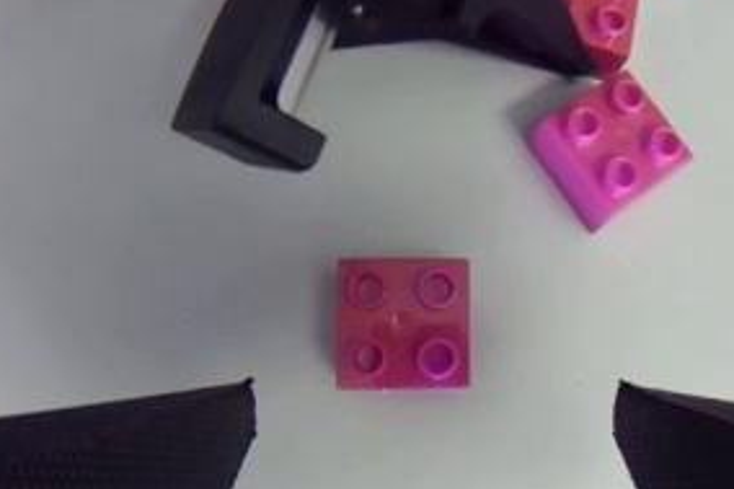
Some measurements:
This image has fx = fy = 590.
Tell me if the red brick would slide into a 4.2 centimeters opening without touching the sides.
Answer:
yes
